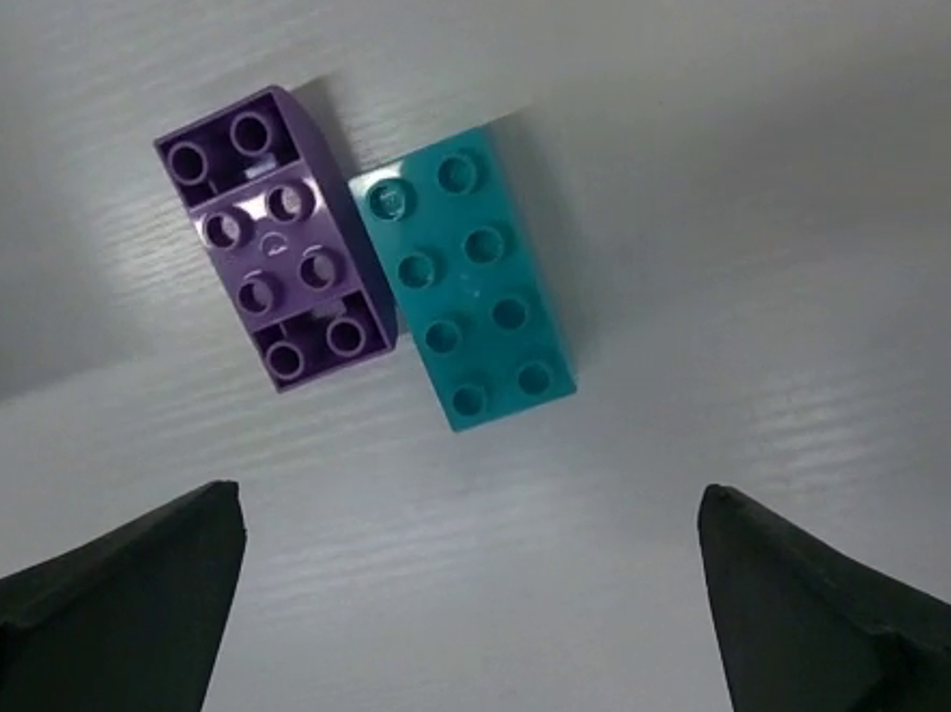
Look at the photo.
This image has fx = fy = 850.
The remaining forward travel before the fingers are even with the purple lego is 3.0 inches.
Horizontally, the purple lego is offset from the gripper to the left.
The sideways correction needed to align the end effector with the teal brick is 0.3 inches to the left.
